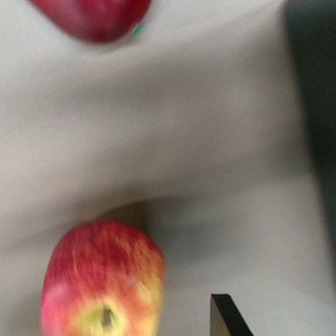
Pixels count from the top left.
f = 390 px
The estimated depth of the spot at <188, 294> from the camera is 26.7 centimeters.
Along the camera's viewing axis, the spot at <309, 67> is 19.1 centimeters out.
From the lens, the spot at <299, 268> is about 26.8 centimeters away.
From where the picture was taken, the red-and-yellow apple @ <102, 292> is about 18.9 centimeters away.
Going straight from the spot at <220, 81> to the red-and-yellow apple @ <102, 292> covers 12.6 centimeters.
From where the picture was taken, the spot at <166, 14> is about 19.8 centimeters away.
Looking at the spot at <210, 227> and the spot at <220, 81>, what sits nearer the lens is the spot at <220, 81>.
